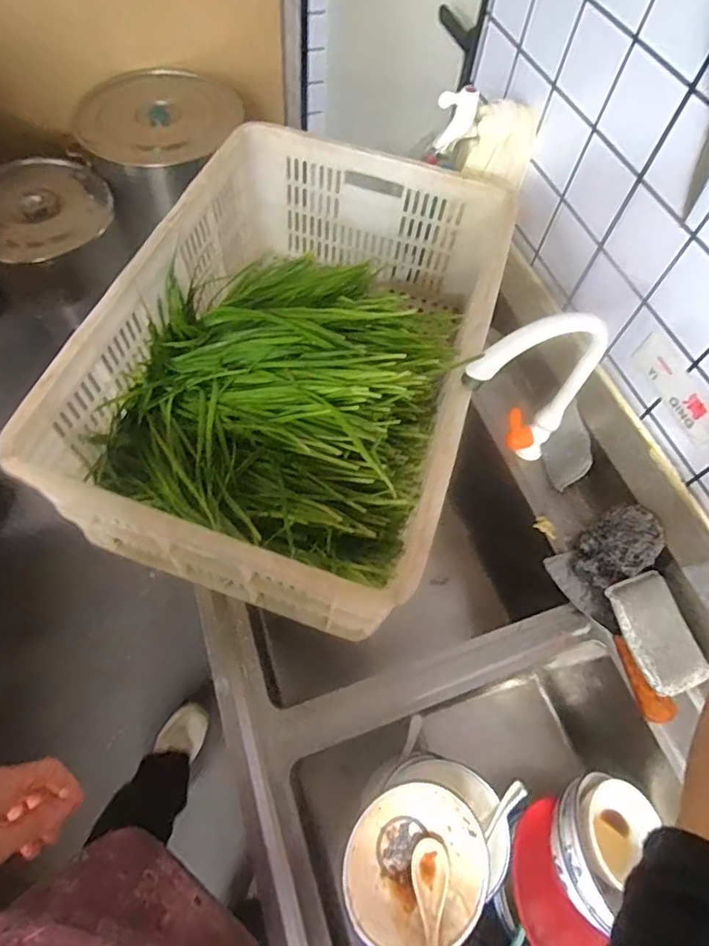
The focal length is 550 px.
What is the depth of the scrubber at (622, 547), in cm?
68.3
